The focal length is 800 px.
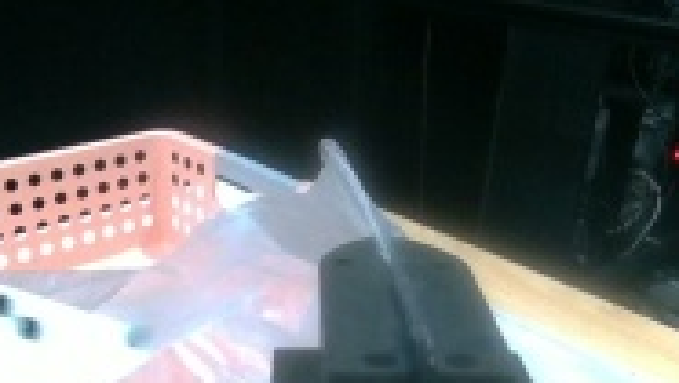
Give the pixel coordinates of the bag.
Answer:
[337, 206]

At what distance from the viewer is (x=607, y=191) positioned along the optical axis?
1943 millimetres

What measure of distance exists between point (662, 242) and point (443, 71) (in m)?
0.832

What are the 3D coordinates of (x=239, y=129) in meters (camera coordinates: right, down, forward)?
(-0.181, -0.108, 1.448)

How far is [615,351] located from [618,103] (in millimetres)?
1552

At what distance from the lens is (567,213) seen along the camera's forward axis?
176.2 centimetres

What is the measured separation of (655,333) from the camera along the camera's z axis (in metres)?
0.502

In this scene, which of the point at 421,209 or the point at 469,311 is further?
the point at 421,209

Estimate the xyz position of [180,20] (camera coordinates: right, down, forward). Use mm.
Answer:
(-258, -274, 1319)

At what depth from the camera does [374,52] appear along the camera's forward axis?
155.6cm

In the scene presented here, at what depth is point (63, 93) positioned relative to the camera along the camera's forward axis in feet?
3.905

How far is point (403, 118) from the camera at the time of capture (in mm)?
1599

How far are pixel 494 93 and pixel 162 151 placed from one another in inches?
41.90

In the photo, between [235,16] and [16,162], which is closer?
[16,162]

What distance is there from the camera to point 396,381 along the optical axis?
79 mm

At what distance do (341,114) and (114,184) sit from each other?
1.056m

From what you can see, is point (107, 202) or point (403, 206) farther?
point (403, 206)

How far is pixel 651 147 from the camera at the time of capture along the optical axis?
197.4 centimetres
